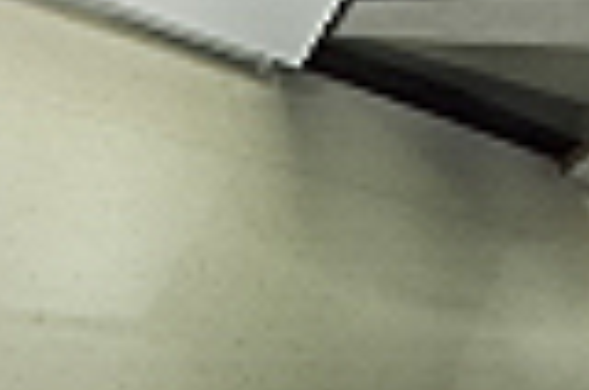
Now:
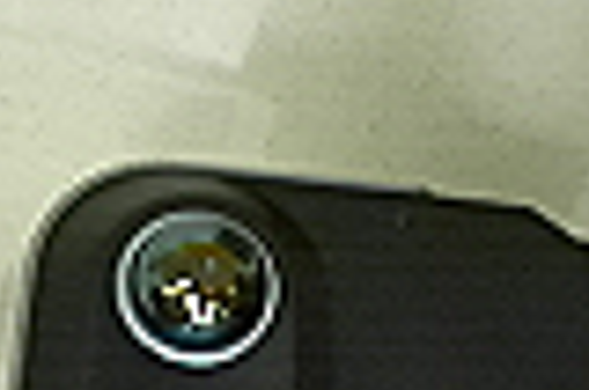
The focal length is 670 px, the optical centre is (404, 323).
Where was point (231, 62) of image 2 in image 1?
[180, 303]
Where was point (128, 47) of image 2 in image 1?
[109, 300]
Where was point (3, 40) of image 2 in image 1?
[24, 304]
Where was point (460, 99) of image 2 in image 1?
[337, 311]
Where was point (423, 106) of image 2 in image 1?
[312, 319]
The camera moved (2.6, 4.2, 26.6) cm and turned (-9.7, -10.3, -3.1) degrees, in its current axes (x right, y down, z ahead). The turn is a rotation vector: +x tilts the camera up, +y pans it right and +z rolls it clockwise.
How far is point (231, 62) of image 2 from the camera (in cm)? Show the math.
Match in image 1: (180, 303)
Lens distortion: small
Corrected for the turn = (180, 303) rotated by (9.7, 10.3, 3.1) degrees = (309, 182)
Parallax in y = 182 - 62 = 120 px
Pixels from centre = 182 - 323 = -141 px
Depth = (focal length * move down - pixels from centre * move ahead) / parallax = (670 * 4.2 - (-141) * 26.6) / 120 = (2814 - (-3750.6)) / 120 = 6564.6 / 120 = 54.7 cm
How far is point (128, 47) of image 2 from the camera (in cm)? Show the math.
Match in image 1: (109, 300)
Lens distortion: small
Corrected for the turn = (109, 300) rotated by (9.7, 10.3, 3.1) degrees = (244, 177)
Parallax in y = 177 - 47 = 130 px
Pixels from centre = 177 - 323 = -146 px
Depth = (focal length * move down - pixels from centre * move ahead) / parallax = (670 * 4.2 - (-146) * 26.6) / 130 = (2814 - (-3883.6)) / 130 = 6697.6 / 130 = 51.5 cm
